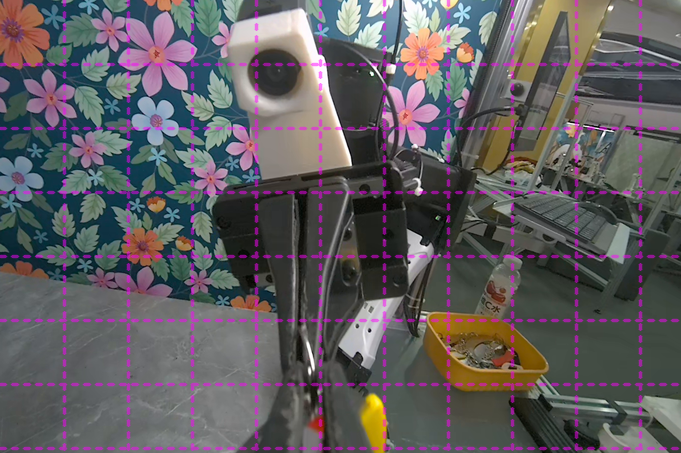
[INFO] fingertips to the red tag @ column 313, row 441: 2.8 cm
